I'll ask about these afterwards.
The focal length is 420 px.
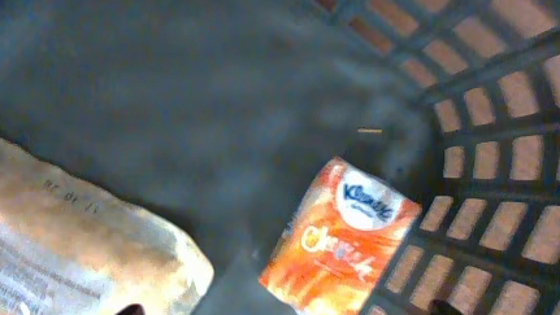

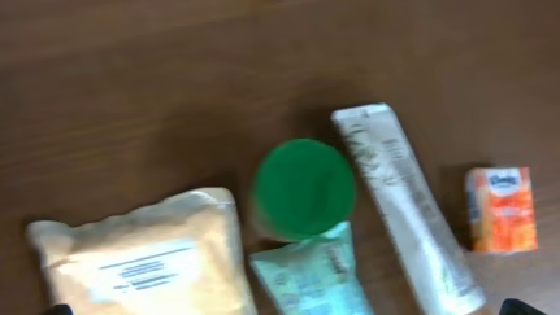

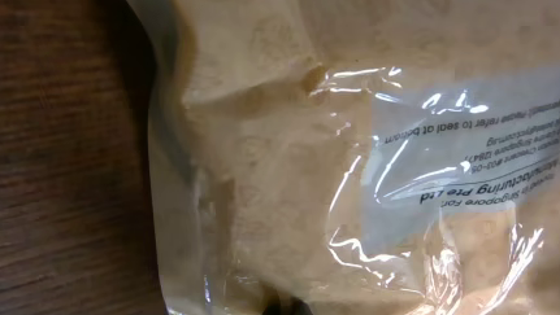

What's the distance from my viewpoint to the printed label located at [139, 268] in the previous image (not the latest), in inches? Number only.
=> 12.1
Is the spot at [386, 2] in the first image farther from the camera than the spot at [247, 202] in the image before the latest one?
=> no
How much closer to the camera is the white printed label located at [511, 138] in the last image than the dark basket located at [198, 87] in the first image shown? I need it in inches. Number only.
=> 4.3
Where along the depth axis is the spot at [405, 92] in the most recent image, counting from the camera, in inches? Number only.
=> 3.7
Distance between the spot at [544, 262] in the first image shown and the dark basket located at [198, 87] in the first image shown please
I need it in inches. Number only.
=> 6.8
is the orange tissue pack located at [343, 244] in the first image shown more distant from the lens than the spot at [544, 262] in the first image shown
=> yes
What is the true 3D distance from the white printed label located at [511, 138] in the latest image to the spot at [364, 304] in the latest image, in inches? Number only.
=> 2.4
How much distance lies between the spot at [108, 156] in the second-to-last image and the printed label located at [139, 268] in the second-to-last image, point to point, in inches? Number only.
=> 3.9
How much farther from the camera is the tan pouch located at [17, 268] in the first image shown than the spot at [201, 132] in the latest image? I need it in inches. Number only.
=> 4.1
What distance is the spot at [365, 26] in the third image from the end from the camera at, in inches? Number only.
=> 8.3
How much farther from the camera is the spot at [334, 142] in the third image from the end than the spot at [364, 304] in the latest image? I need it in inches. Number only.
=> 4.8
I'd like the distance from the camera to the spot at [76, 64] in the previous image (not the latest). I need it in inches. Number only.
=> 14.1
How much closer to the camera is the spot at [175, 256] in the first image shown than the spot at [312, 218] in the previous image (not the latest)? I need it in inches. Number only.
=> 2.7
